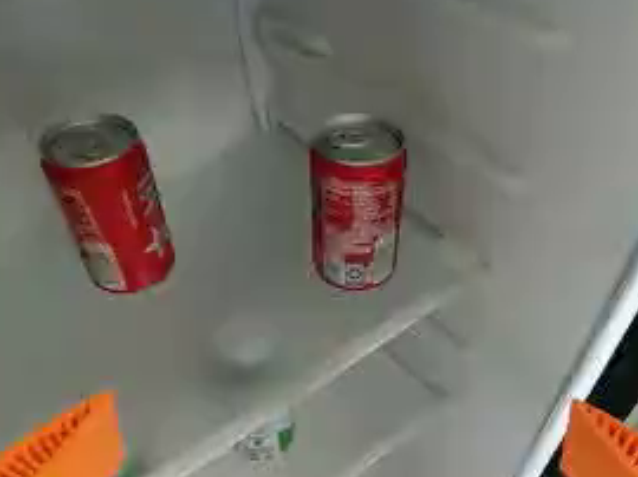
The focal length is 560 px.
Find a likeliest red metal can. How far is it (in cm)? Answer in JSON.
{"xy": [360, 149], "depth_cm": 31.8}
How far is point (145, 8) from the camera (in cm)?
41.0
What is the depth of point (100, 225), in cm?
32.8
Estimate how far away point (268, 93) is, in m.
0.500
